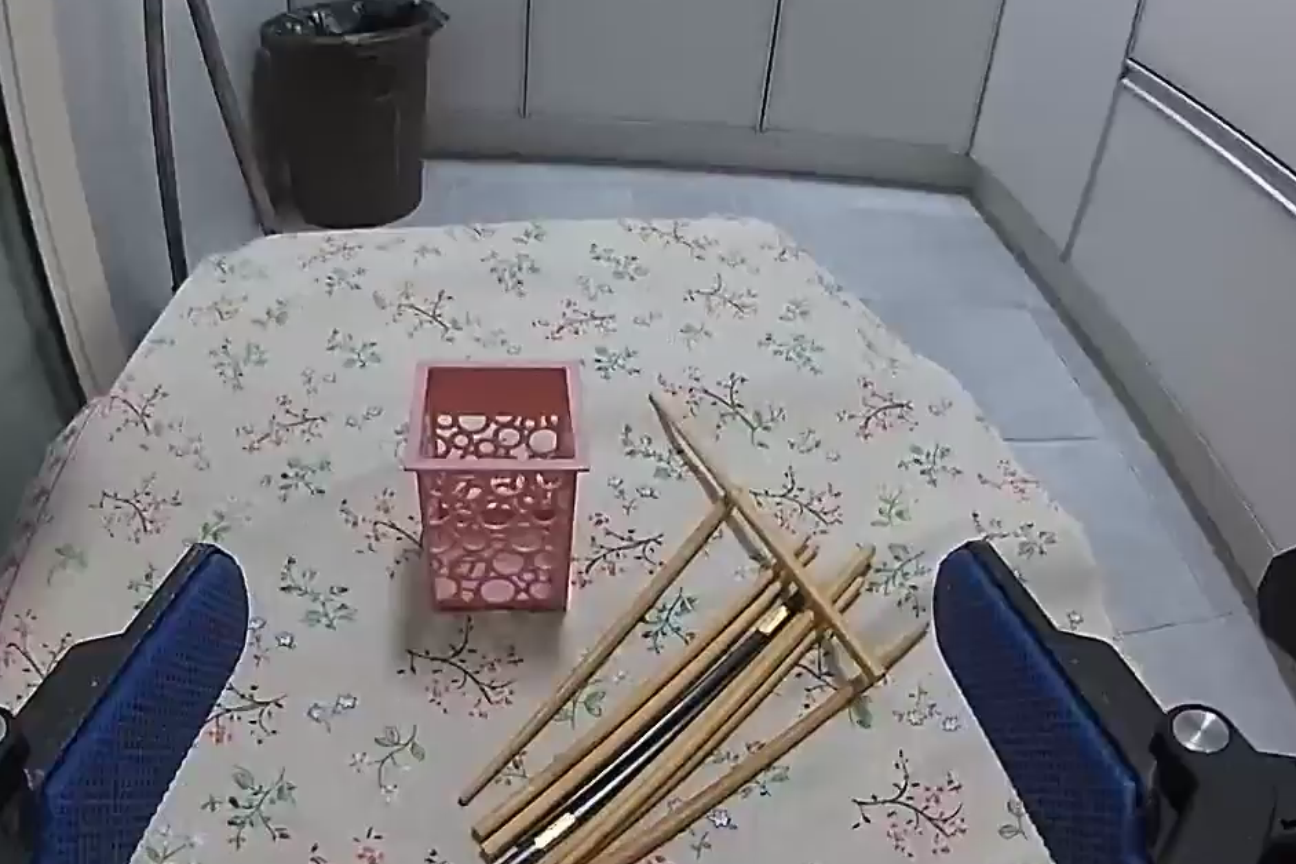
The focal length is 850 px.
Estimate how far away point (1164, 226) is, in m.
0.905
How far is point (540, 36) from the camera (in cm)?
134.6
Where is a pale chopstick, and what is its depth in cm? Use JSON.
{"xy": [690, 547], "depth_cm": 44.8}
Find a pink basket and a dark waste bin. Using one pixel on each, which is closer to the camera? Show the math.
Pink basket: at (475, 540), depth ≈ 38.0 cm
Dark waste bin: at (338, 68), depth ≈ 110.3 cm
Compare the depths: 38.0 < 110.3
Closer: pink basket
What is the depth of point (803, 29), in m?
1.341
